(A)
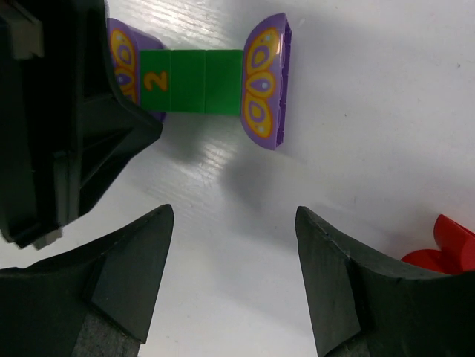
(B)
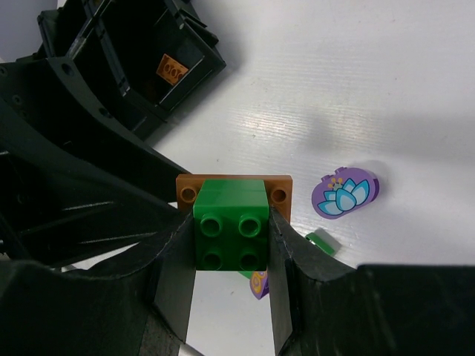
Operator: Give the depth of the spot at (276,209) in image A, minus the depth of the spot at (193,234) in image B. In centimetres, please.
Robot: 6.6cm
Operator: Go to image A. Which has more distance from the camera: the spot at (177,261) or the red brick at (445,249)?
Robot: The spot at (177,261)
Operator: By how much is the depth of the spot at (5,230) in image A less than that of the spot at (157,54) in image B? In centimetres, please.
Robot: 35.7cm
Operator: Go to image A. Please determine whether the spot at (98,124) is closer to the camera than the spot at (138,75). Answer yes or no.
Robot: Yes
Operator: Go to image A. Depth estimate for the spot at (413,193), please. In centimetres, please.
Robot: Approx. 17.2cm
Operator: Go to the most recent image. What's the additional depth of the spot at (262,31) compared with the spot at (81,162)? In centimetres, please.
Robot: Approx. 21.8cm
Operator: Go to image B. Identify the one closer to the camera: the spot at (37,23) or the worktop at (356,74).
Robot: The worktop at (356,74)
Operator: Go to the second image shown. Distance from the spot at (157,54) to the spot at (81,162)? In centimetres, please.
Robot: Approx. 37.1cm
